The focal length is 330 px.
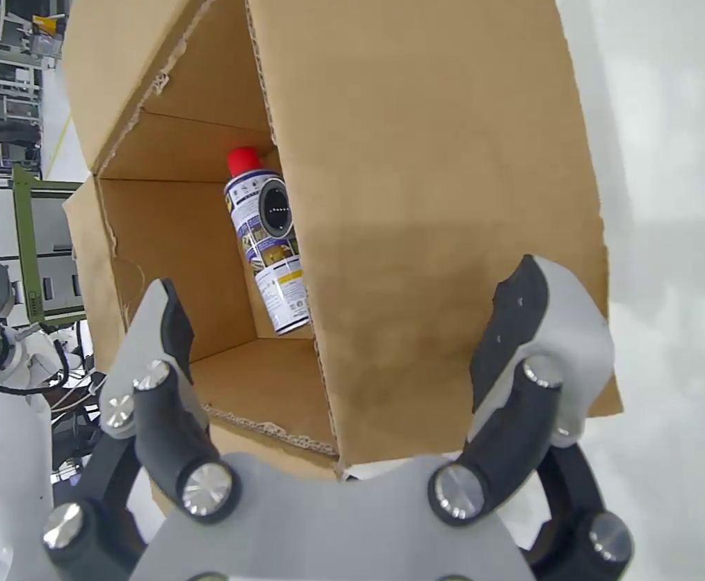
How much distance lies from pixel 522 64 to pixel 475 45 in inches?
0.82

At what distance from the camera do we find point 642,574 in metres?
0.218

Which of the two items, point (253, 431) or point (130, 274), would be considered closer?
point (253, 431)

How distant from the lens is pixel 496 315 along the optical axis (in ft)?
0.329

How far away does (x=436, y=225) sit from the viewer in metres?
0.134

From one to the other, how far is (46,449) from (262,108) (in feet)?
1.689

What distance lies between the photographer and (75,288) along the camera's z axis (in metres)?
1.616

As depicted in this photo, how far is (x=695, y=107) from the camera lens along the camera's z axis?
152 mm

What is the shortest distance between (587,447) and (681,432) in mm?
56

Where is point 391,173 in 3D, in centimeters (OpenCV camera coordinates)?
(1.5, -4.7, 13.1)

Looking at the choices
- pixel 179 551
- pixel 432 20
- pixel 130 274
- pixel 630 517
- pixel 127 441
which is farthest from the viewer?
pixel 130 274

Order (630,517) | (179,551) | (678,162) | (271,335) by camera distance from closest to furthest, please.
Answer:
(179,551)
(678,162)
(630,517)
(271,335)

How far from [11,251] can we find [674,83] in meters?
2.182

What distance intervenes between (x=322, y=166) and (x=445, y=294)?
7.3 cm

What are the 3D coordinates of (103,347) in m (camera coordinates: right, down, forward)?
(-0.300, 0.068, 0.389)

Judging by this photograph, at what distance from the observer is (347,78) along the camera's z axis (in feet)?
0.412

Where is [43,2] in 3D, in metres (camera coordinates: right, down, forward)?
(-3.106, -2.866, 2.714)

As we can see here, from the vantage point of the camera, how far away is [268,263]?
0.306 meters

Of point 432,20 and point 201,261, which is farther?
point 201,261

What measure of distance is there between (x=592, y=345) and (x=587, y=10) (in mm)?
215

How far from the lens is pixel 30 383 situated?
0.401 metres

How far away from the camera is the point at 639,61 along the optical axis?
16.1 cm
